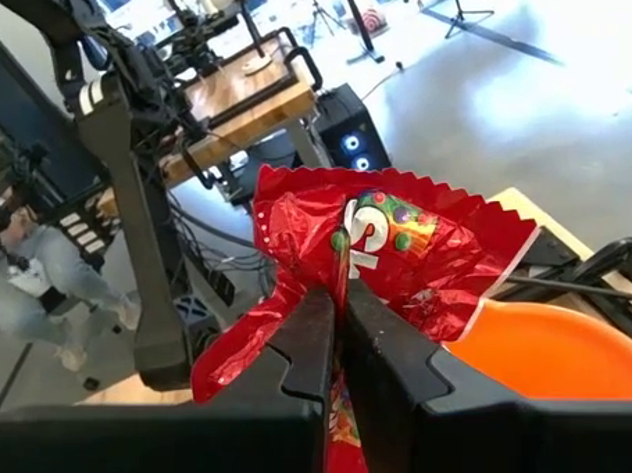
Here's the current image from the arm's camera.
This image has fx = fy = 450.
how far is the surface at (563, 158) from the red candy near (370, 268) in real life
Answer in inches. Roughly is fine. 82in.
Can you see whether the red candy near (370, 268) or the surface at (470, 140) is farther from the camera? The surface at (470, 140).
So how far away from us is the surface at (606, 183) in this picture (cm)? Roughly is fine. 169cm.
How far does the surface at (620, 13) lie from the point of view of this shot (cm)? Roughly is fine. 267cm.
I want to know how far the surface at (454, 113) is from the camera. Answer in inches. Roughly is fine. 105in.
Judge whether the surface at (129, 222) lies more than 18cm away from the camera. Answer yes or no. Yes.
